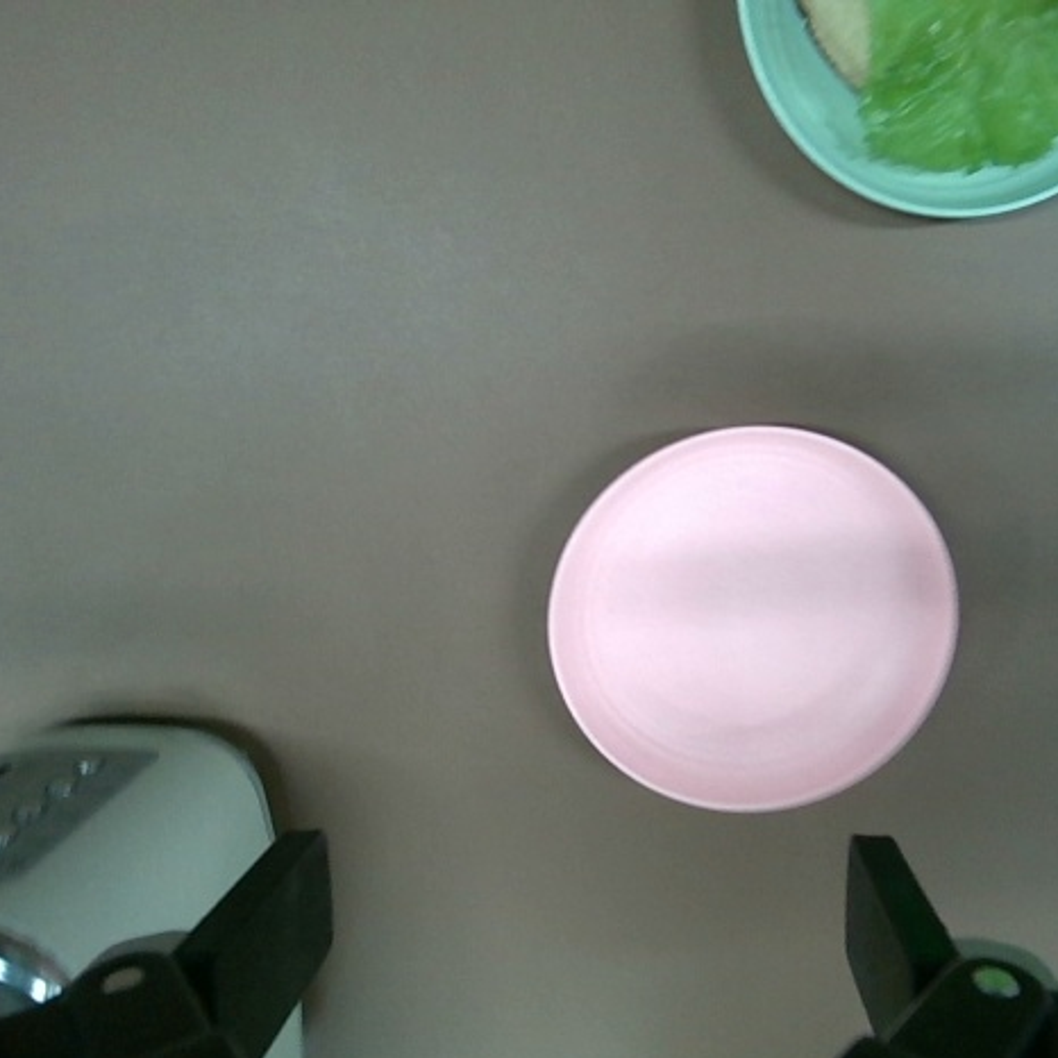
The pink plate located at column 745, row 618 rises 20 millimeters from the work surface.
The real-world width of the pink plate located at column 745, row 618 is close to 202 millimeters.
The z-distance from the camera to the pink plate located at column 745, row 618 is 453 millimeters.
